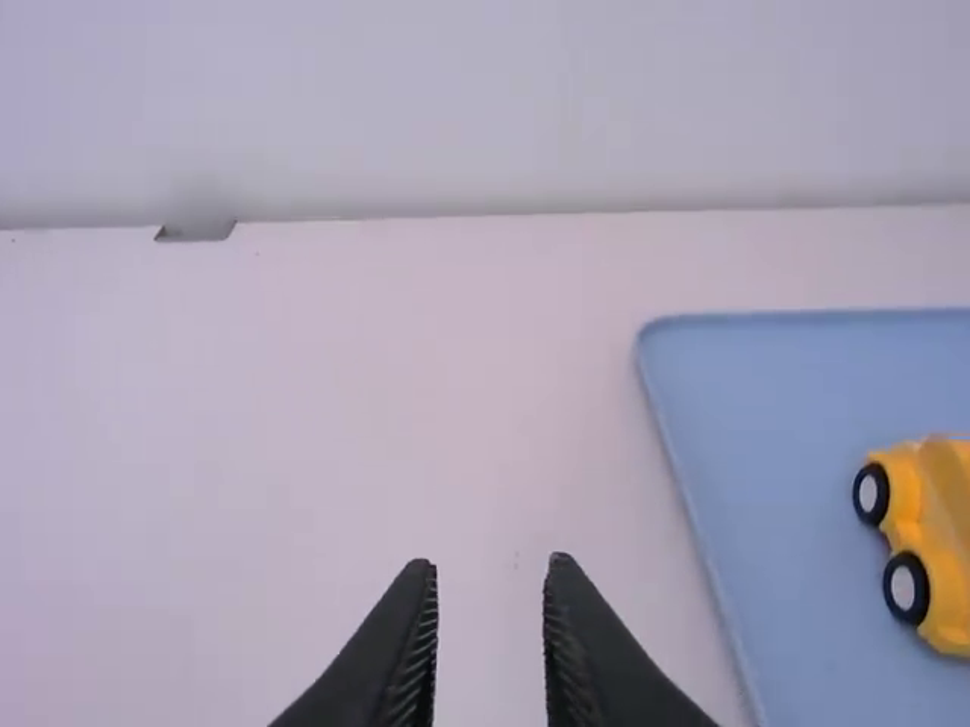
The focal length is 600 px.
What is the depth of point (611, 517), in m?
0.291
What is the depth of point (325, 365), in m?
0.380
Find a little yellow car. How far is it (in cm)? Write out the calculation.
Position in the image: (911, 491)
Opposite edges: (910, 441), (910, 623)
Span in the image = 623 - 441 = 182 px
Physical span ~ 7.7 cm
Distance from the camera = focal length * physical span / span in the image = 600 * 7.7 / 182 = 25.4 cm
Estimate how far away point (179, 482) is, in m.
0.311
